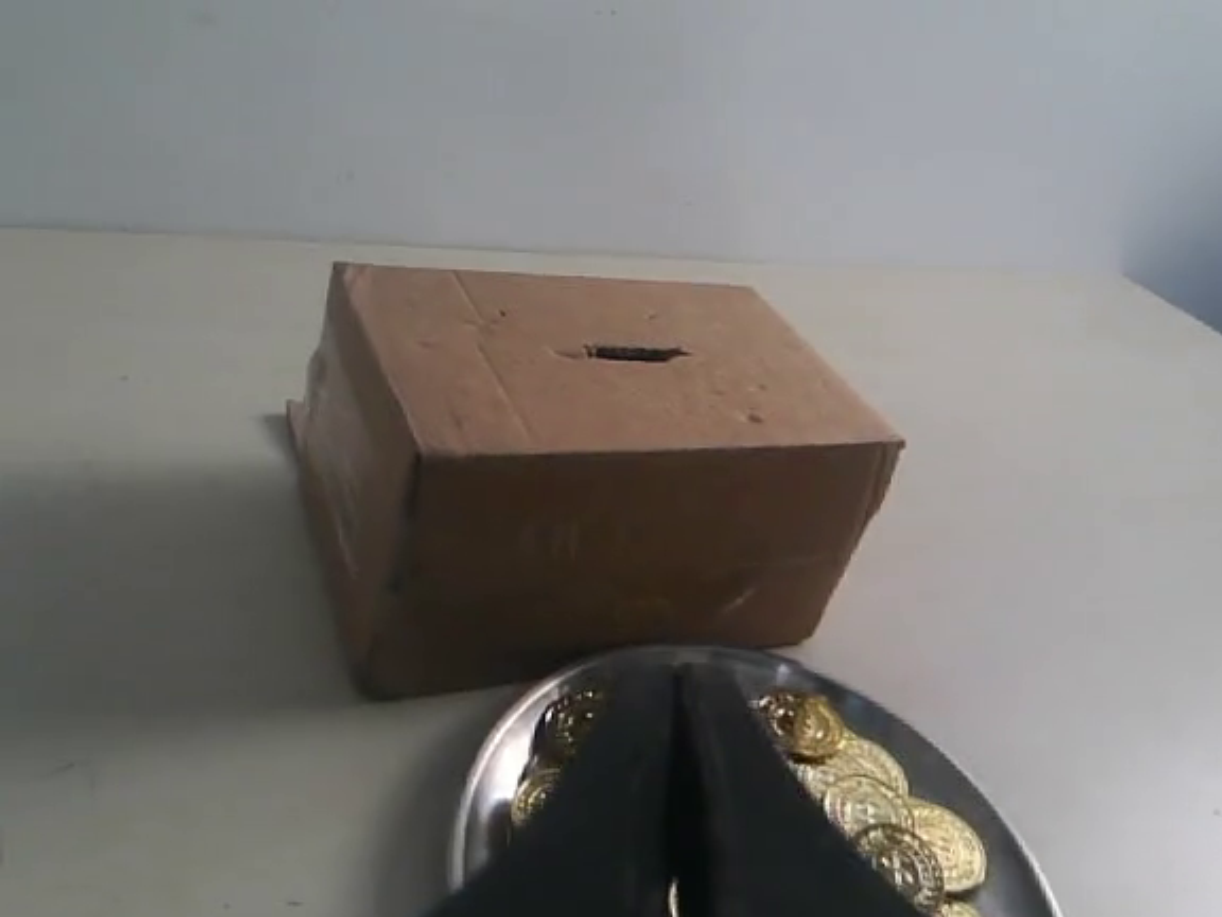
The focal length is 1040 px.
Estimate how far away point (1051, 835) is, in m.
0.39
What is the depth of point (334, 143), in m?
0.62
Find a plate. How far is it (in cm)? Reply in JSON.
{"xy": [1015, 901], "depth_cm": 35.8}
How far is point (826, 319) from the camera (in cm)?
76.0
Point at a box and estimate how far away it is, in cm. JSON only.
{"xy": [559, 468], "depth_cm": 33.3}
